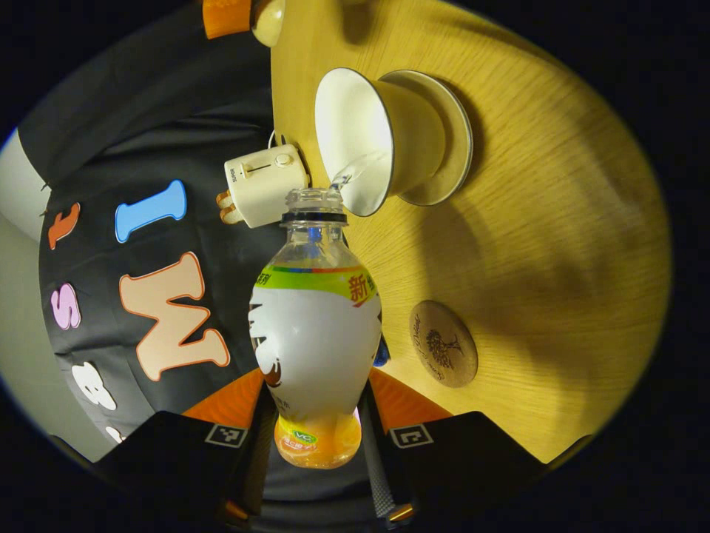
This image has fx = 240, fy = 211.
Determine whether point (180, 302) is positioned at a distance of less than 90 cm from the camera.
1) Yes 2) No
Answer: 1
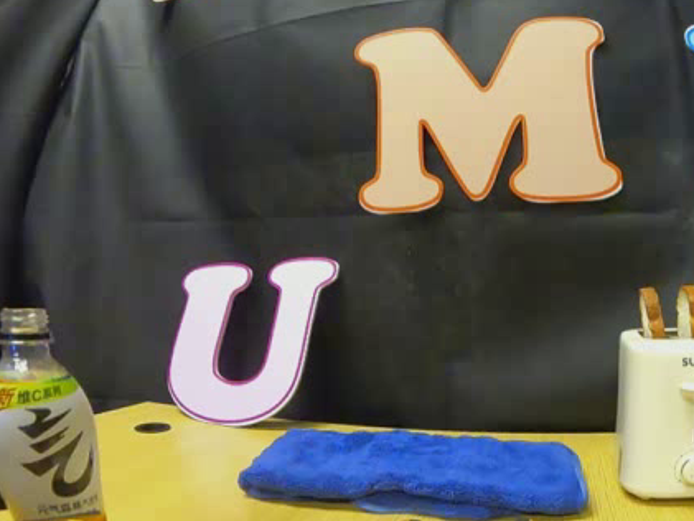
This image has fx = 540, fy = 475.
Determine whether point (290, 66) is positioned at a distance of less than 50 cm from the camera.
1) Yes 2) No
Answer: 2
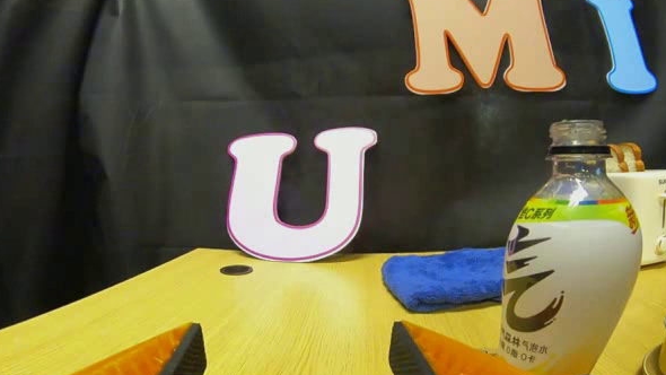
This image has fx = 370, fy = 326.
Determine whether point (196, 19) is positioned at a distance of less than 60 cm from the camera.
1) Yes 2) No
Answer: 2
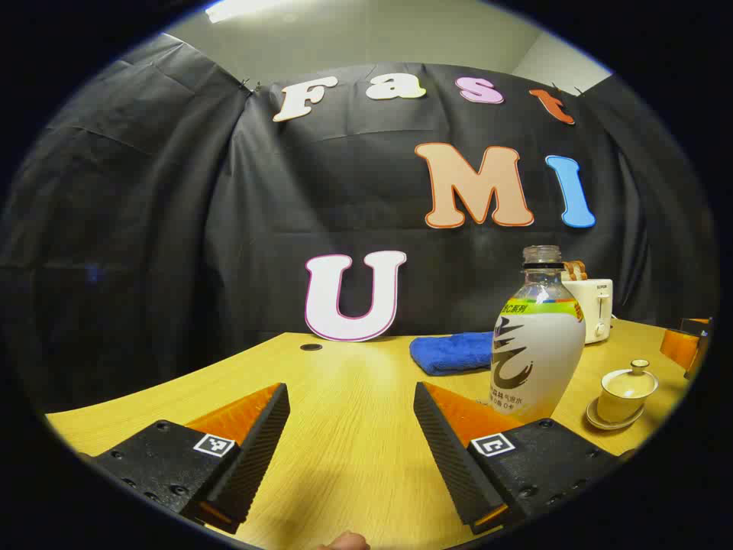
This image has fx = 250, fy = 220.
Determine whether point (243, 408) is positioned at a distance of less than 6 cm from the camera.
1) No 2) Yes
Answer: 1
